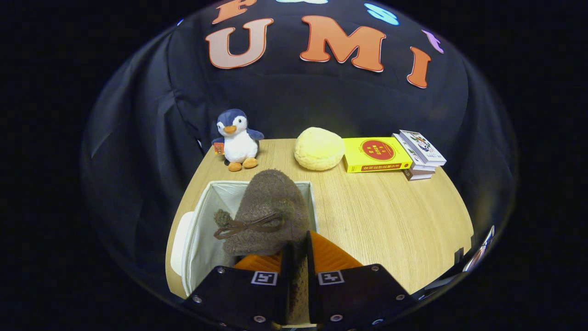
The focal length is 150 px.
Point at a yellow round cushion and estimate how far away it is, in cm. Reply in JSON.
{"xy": [319, 148], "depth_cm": 42.6}
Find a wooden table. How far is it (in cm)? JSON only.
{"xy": [390, 220], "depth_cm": 34.7}
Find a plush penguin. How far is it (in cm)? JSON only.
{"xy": [236, 140], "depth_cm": 44.0}
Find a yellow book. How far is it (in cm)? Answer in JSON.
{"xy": [375, 155], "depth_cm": 48.9}
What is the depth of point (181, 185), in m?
0.68
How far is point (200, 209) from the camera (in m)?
0.20
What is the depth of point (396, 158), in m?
0.46
